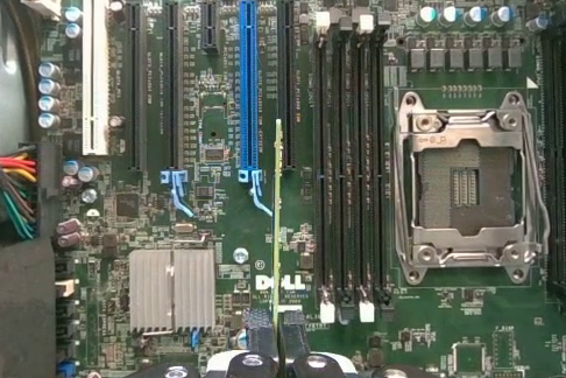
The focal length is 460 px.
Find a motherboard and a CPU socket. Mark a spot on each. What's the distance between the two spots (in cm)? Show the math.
Motherboard: pixel (411, 72), depth ~ 24.9 cm
CPU socket: pixel (466, 182), depth ~ 24.5 cm
Gap in the image plane ~ 6.6 cm
Depth gap = 24.9 - 24.5 = 0.4 cm
Straight-line distance = sqrt(gap in the image plane**2 + depth gap**2) = sqrt(6.6**2 + 0.4**2) = 6.6 cm
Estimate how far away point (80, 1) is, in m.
0.253
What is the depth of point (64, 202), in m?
0.249
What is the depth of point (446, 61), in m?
0.248
